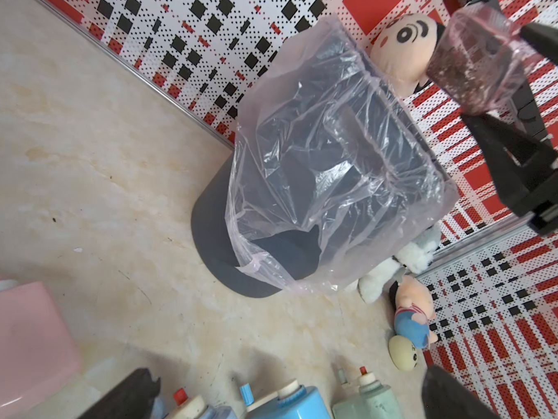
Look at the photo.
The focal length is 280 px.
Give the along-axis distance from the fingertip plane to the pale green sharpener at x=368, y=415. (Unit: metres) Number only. 0.164
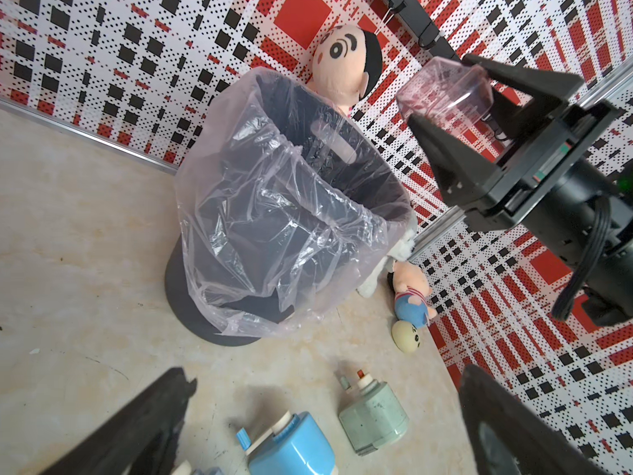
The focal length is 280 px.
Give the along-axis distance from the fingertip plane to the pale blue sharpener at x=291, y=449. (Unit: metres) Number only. 0.098
